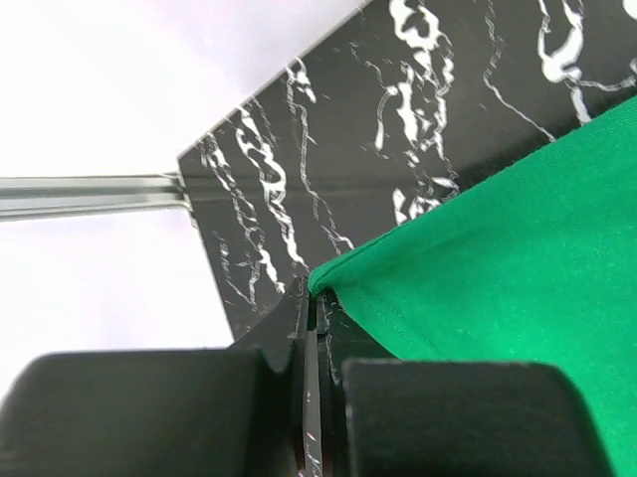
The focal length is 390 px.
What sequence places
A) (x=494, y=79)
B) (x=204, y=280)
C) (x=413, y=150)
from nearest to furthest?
(x=494, y=79)
(x=413, y=150)
(x=204, y=280)

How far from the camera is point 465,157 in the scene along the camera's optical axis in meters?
0.238

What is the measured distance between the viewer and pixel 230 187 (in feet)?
1.203

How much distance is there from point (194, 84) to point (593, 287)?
29.1cm

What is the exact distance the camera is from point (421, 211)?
0.260m

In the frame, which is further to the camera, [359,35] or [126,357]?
[359,35]

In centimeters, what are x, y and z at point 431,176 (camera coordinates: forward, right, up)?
(25.2, 7.3, 4.3)

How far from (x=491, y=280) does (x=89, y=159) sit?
0.341 metres

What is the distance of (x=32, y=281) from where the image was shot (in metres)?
0.329

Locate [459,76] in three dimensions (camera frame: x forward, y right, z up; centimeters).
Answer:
(23.4, 8.5, 10.1)

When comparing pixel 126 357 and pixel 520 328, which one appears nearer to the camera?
pixel 126 357

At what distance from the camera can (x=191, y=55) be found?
256mm

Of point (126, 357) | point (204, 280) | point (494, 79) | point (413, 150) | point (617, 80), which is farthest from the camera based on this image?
point (204, 280)

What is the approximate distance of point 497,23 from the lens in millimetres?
218

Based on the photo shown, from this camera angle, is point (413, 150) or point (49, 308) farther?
point (49, 308)

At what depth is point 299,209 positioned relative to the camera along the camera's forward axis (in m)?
0.321

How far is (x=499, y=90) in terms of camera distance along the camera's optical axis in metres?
0.222

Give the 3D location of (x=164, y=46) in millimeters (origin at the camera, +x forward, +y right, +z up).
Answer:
(239, -97, 122)

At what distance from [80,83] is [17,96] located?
36 millimetres

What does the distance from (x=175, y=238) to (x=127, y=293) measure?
0.085 metres

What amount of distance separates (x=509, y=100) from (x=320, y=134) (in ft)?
0.438

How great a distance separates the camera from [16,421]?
0.106 feet
